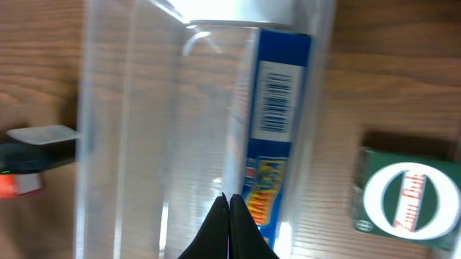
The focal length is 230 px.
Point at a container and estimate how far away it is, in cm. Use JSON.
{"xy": [167, 67], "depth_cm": 23.0}
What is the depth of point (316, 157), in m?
0.202
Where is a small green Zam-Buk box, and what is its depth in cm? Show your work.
Location: (407, 206)
Edge pixels: (402, 239), (415, 157)
Apparent size = sqrt((415 - 402)^2 + (239 - 157)^2) = 83 px
Physical size: about 6.1 cm
Depth = focal length * physical size / apparent size = 230 * 6.1 / 83 = 16.9 cm
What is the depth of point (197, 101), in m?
0.225
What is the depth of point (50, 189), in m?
0.288
